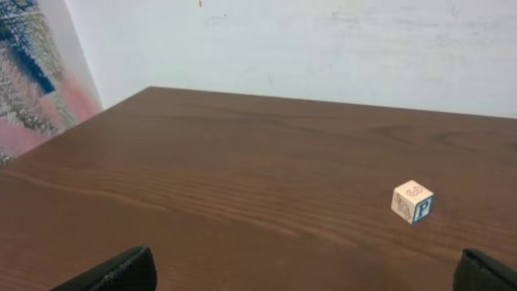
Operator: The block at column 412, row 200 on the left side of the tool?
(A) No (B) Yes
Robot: A
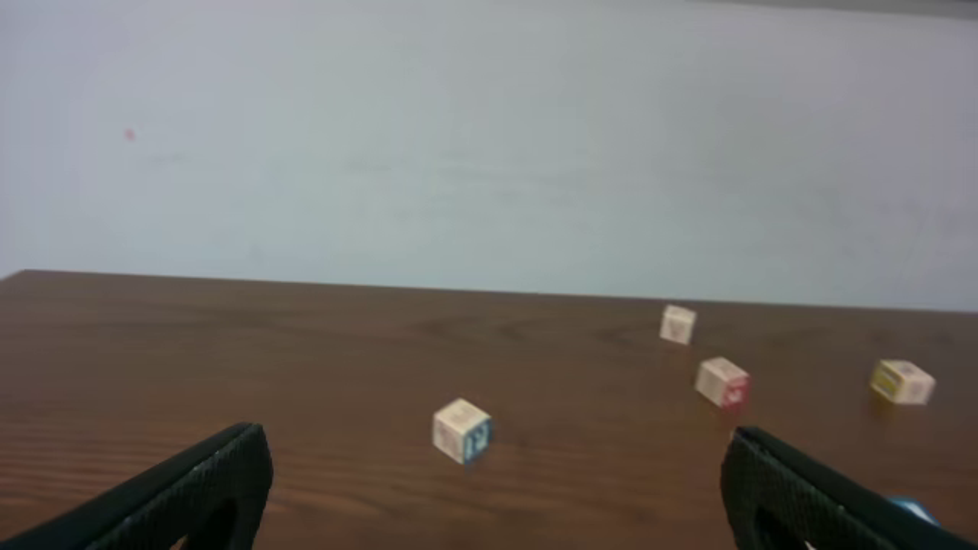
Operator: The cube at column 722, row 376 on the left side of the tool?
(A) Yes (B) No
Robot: B
